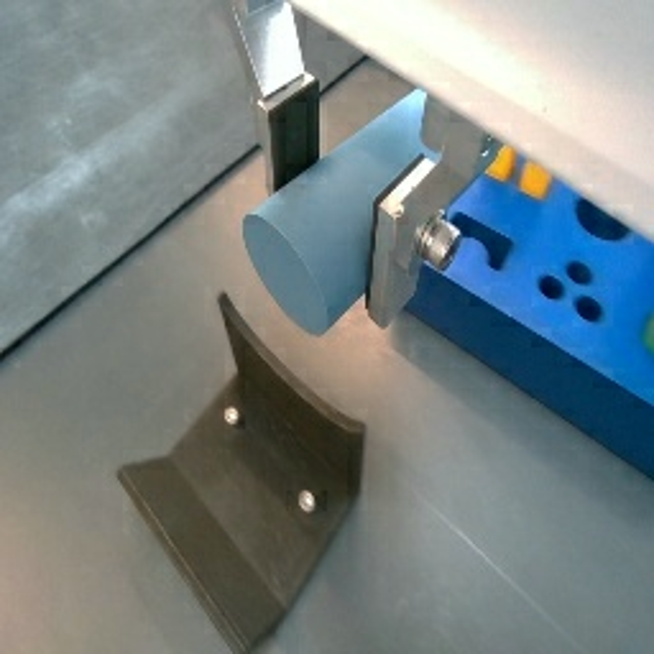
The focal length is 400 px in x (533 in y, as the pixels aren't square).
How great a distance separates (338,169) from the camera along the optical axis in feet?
0.423

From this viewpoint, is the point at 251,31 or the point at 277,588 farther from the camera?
the point at 277,588

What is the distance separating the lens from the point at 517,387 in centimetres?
31.0

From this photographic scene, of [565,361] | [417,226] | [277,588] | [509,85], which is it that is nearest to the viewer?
[509,85]

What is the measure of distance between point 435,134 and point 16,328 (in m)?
0.384

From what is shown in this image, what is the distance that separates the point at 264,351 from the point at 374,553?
0.401 ft

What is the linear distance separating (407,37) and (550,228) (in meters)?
0.300

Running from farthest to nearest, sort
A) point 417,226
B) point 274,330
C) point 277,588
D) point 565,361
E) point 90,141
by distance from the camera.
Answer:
point 90,141 → point 274,330 → point 565,361 → point 277,588 → point 417,226

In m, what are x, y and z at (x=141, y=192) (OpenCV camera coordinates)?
(-0.180, -0.102, 0.401)

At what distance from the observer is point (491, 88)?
65 mm

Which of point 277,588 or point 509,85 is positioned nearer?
point 509,85

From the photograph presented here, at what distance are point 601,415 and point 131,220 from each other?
1.376 ft

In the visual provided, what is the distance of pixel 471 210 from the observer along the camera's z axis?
13.12 inches

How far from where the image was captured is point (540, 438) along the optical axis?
290 millimetres

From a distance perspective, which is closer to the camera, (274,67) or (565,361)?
(274,67)

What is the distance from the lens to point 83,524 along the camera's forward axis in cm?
27.5

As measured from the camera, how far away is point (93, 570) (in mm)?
260

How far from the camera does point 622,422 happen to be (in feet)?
0.868

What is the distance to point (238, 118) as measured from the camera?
0.459 metres

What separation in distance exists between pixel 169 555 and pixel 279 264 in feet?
0.560

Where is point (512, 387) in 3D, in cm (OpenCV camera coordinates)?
(15.1, 3.5, 31.1)

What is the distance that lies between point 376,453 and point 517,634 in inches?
4.57

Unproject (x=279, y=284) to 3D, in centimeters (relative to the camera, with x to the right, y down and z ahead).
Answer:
(-1.3, -1.1, 13.4)
